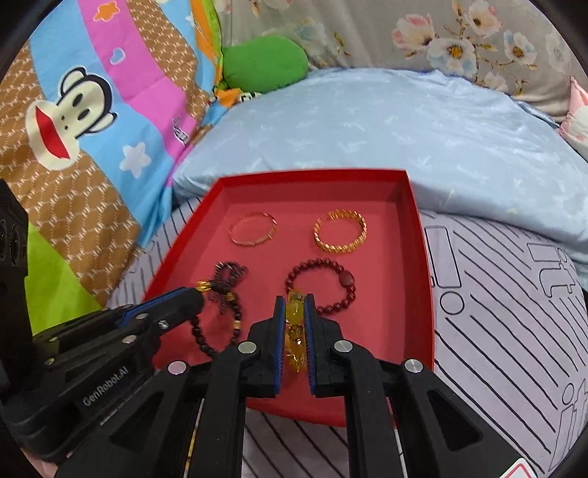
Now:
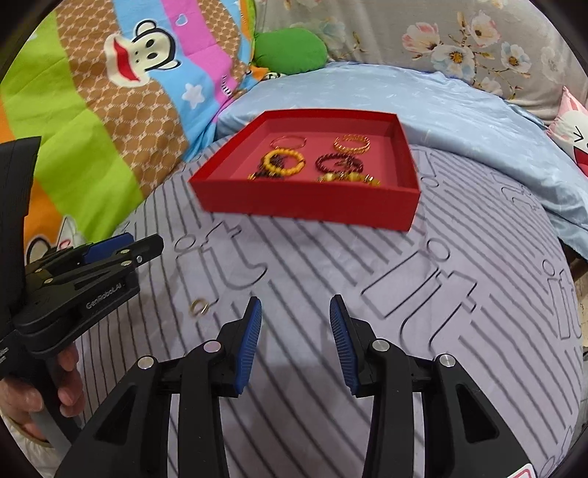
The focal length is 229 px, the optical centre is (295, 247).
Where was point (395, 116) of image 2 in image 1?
[404, 173]
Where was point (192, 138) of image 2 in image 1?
[144, 215]
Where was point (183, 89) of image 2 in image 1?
[121, 155]
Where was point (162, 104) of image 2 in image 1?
[96, 186]
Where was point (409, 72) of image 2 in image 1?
[404, 75]
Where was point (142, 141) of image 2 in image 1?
[83, 240]
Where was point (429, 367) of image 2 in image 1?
on the gripper
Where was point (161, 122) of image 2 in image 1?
[98, 212]
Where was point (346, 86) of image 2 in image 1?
[331, 107]
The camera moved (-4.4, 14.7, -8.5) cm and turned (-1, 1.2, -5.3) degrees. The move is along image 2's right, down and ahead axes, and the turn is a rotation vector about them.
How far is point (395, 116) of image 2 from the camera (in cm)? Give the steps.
Match in image 1: (404, 173)
Lens distortion: too large to triangulate
Estimated depth ≈ 31.0 cm
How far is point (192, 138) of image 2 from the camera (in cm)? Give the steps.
Match in image 1: (144, 215)
Lens distortion: too large to triangulate
Estimated depth ≈ 40.2 cm
